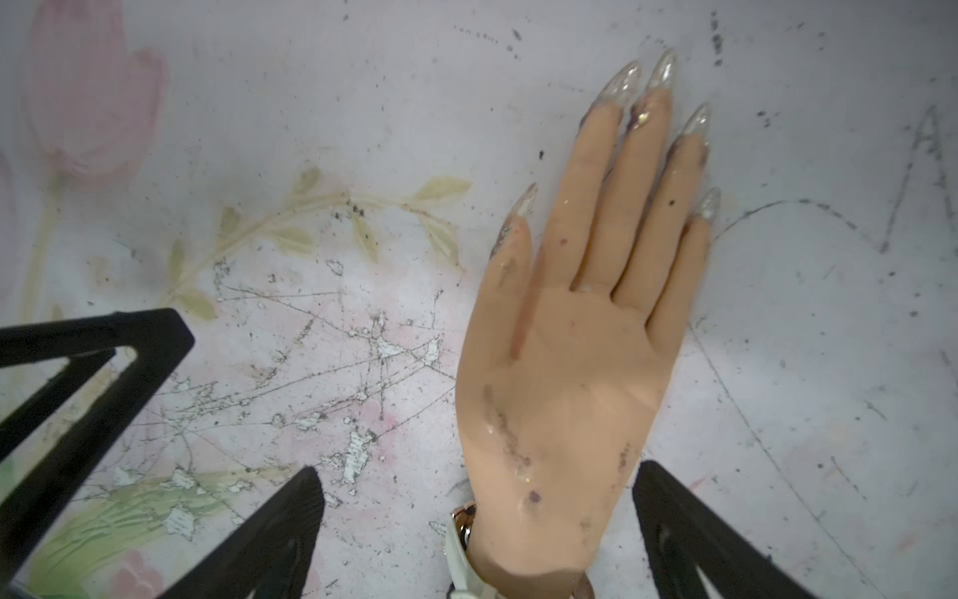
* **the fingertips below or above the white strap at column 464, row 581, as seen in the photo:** above
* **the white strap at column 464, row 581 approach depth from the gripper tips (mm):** 11
